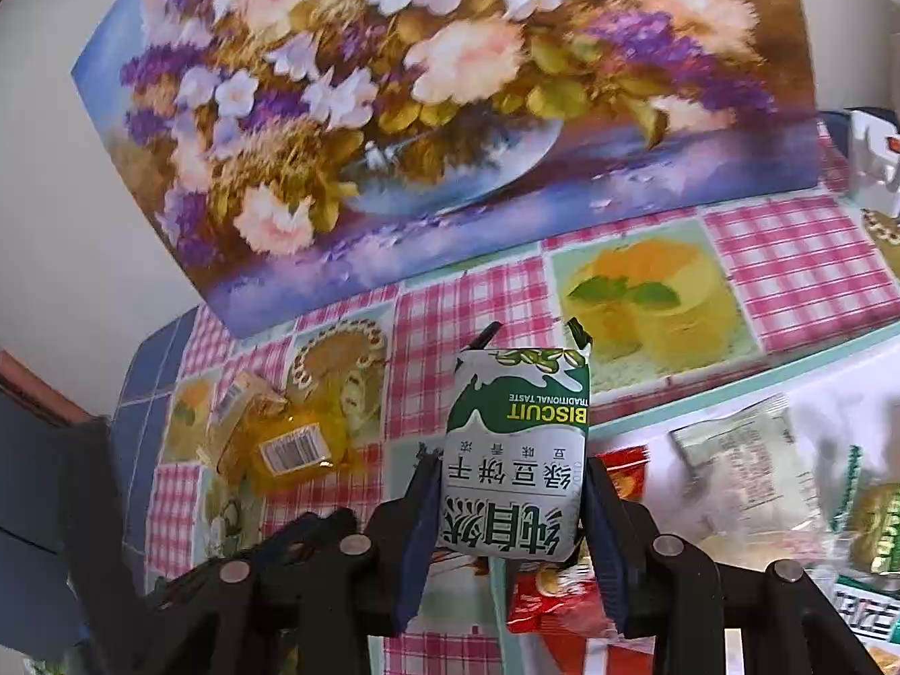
biscuit packet visible? Answer: yes
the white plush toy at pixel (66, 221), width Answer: I don't see any white plush toy in this image.
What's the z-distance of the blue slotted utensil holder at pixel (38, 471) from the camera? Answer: I can't find the blue slotted utensil holder in this picture.
